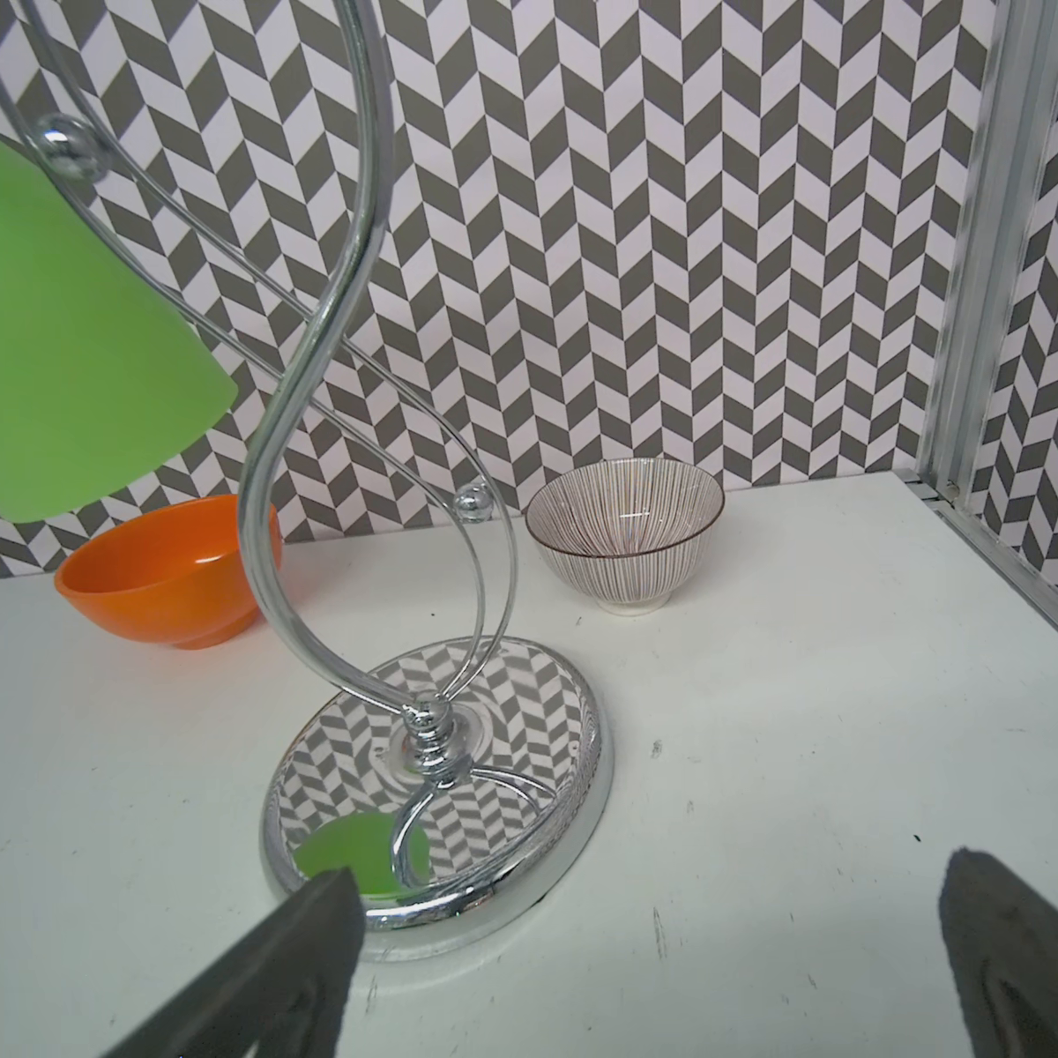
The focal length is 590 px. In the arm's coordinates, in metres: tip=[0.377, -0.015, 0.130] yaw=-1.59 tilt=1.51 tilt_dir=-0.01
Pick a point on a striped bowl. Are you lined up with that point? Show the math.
Striped bowl: at (624, 532)
Spot straight below the gripper: below the picture
Offset right in the picture ≈ 0.013 m
Offset up in the picture ≈ 0.307 m
Picture right, in the arm's axes = (cos(yaw), sin(yaw)) = (cos(-1.59), sin(-1.59)) = (-0.019, -1.000)
Picture up, in the arm's axes = (-sin(yaw), cos(yaw)) = (1.000, -0.019)
Move = offset right × picture right + offset up × picture up = 0.013 × (-0.019, -1.000) + 0.307 × (1.000, -0.019) = (0.307, -0.019) m
New position = tip + move = (0.377, -0.015) + (0.307, -0.019) = (0.684, -0.034) m
Length of the move = √(0.307² + (-0.019)²) = 0.308 m
Lined up (within 0.02 m)? 0.308 ≥ 0.02, so no
